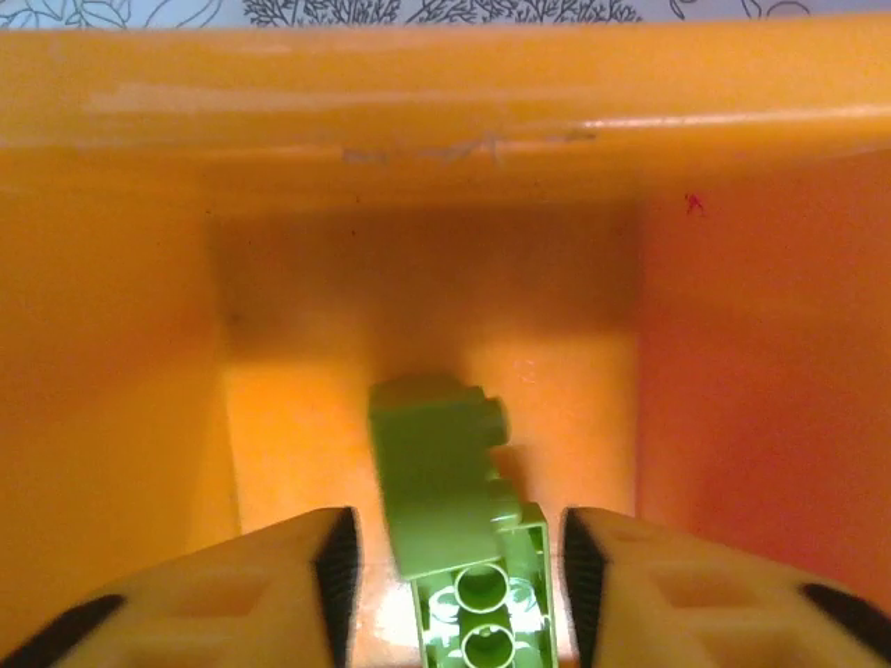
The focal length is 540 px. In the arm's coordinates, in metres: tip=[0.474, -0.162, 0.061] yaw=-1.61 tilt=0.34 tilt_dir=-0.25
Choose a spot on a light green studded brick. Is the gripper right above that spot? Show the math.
Light green studded brick: at (439, 459)
Where the gripper would land: (457, 514)
Error right in the picture ~ -0.002 m
Error up in the picture ~ 0.009 m
Picture right, in the arm's axes = (cos(yaw), sin(yaw)) = (cos(-1.61), sin(-1.61)) = (-0.039, -0.999)
Picture up, in the arm's axes = (-sin(yaw), cos(yaw)) = (0.999, -0.039)
Move = error right * picture right + error up * picture up = -0.002 * (-0.039, -0.999) + 0.009 * (0.999, -0.039) = (0.009, 0.002) m
New position = tip + move = (0.474, -0.162) + (0.009, 0.002) = (0.483, -0.160) m
Distance to move = sqrt(0.009**2 + 0.002**2) = 0.009 m
Lined up (within 0.02 m)? 0.009 < 0.02, so yes
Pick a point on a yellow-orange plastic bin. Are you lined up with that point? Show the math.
Yellow-orange plastic bin: at (418, 98)
Where the gripper would land: (457, 514)
Error right in the picture ~ -0.005 m
Error up in the picture ~ 0.060 m
Picture right, in the arm's axes = (cos(yaw), sin(yaw)) = (cos(-1.61), sin(-1.61)) = (-0.039, -0.999)
Picture up, in the arm's axes = (-sin(yaw), cos(yaw)) = (0.999, -0.039)
Move = error right * picture right + error up * picture up = -0.005 * (-0.039, -0.999) + 0.060 * (0.999, -0.039) = (0.060, 0.003) m
New position = tip + move = (0.474, -0.162) + (0.060, 0.003) = (0.534, -0.159) m
Distance to move = sqrt(0.060**2 + 0.003**2) = 0.060 m
Lined up (within 0.02 m)? 0.060 >= 0.02, so no
